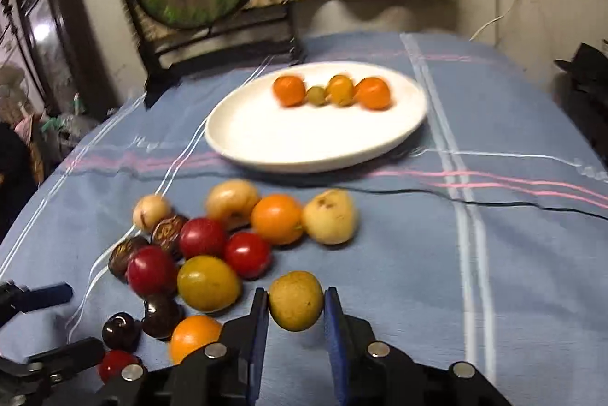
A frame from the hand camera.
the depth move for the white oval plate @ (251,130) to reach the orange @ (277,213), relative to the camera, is closer
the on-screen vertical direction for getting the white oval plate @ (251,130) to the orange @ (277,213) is down
